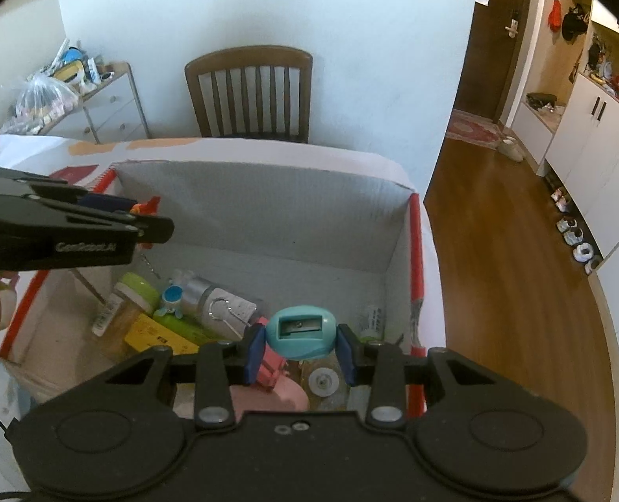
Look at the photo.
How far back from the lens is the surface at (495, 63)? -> Around 176.4 centimetres
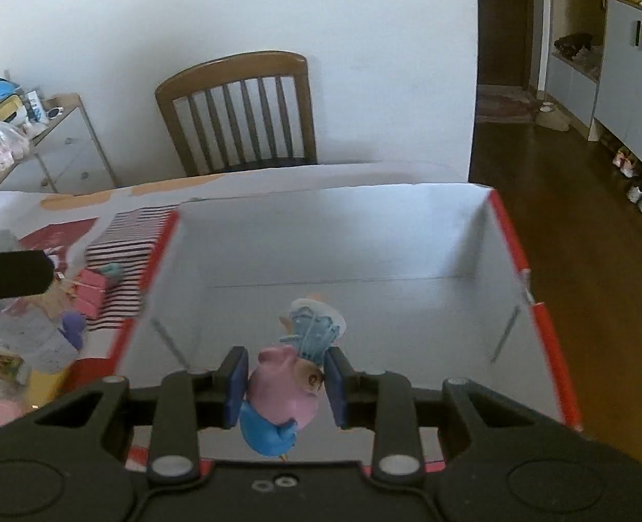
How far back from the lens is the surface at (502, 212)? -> Around 27.6 centimetres
